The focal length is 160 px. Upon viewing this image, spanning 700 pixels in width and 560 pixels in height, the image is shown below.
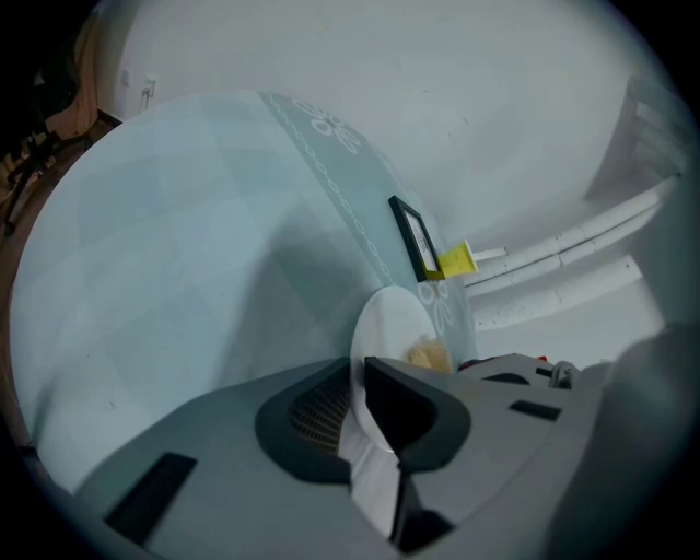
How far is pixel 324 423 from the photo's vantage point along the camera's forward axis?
2.81 inches

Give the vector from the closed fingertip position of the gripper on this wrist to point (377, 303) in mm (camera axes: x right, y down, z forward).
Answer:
(14, -33, 28)

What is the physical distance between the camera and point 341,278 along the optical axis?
0.131m

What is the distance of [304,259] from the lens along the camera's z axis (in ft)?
0.369

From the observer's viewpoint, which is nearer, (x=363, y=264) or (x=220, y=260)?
(x=220, y=260)

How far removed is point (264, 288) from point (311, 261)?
0.039 meters

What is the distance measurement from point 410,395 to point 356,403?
0.058 meters

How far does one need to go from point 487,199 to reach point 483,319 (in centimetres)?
53.7

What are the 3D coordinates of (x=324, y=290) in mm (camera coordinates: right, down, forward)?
(-20, 8, 116)

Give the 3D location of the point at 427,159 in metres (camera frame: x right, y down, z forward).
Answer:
(0.278, -0.450, 0.505)

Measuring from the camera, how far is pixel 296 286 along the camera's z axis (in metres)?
0.102

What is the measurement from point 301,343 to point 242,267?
5.5cm

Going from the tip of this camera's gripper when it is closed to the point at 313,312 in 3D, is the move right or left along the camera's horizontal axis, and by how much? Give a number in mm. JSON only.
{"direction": "left", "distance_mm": 33}

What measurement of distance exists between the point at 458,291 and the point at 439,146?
516 millimetres

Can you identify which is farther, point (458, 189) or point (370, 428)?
point (458, 189)

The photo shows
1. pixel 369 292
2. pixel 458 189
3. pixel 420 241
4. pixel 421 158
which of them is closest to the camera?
pixel 369 292

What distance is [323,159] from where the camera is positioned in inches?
6.88

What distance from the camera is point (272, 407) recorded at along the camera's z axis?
4.9cm

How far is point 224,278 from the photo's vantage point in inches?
2.86

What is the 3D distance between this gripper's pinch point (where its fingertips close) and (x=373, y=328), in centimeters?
2.9

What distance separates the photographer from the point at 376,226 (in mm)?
203

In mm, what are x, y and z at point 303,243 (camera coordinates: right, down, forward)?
(-36, -26, 116)

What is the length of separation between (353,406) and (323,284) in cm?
9.2

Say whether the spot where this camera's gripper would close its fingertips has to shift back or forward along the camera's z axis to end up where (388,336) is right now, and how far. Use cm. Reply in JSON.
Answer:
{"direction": "forward", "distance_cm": 3.7}

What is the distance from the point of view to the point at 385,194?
0.895 feet

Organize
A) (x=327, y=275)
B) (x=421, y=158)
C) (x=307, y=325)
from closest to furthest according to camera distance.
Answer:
(x=307, y=325), (x=327, y=275), (x=421, y=158)
